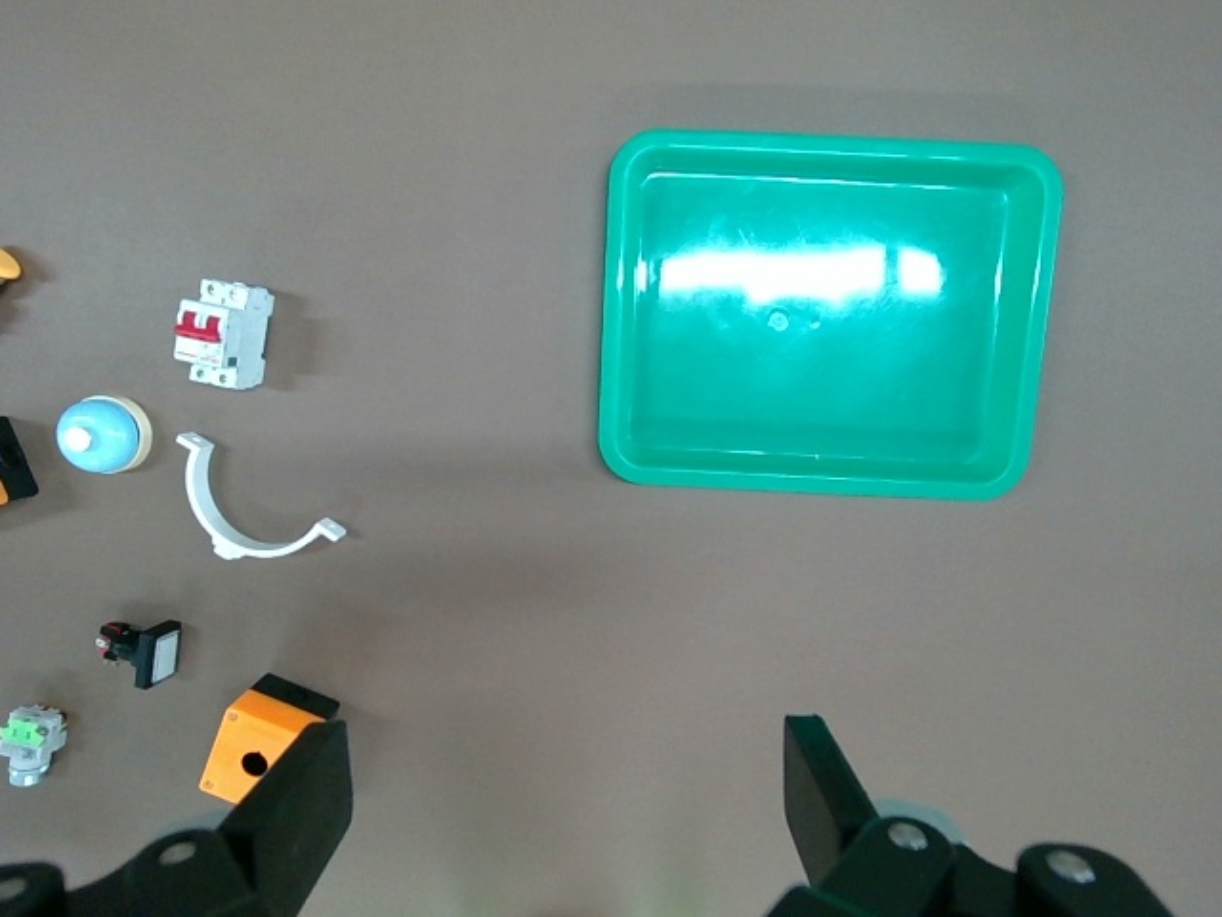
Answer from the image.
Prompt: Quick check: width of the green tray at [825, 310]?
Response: 0.330 m

